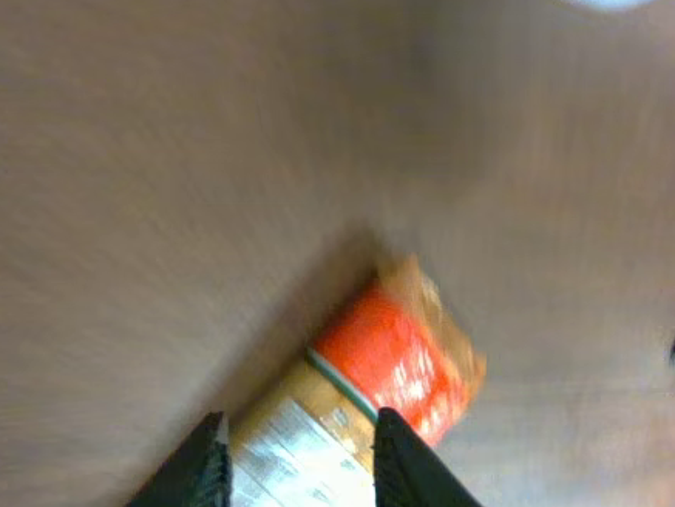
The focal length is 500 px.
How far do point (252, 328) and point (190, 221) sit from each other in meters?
0.050

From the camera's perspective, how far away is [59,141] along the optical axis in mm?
153

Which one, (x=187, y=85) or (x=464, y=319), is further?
(x=464, y=319)

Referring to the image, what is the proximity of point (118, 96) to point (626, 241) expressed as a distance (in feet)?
1.073

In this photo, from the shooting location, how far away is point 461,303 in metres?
0.265

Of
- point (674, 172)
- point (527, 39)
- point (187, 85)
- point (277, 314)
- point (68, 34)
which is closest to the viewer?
point (68, 34)

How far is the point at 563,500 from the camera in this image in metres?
0.352

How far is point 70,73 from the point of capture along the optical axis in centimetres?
15.2

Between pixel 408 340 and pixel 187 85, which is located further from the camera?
pixel 408 340

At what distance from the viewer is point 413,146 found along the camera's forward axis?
0.763ft

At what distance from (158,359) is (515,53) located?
22.5cm

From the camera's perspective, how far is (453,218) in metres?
0.254

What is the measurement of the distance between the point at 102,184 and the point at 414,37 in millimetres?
147

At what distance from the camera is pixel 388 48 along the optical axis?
8.57 inches

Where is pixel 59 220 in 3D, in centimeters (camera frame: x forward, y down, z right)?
(15.6, -1.1, -9.0)

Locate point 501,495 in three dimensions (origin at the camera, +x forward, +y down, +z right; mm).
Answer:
(311, 148, 100)

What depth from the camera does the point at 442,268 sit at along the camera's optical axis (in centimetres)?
25.4

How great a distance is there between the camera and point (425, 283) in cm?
24.2

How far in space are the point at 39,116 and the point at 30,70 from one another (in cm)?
1.4

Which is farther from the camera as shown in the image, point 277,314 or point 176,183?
point 277,314

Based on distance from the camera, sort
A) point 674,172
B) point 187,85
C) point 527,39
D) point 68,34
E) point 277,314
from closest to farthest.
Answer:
1. point 68,34
2. point 187,85
3. point 277,314
4. point 527,39
5. point 674,172

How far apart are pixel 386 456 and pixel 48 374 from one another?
128 millimetres

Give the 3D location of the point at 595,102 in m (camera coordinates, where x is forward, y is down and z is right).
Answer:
(0.306, -0.089, 0.152)
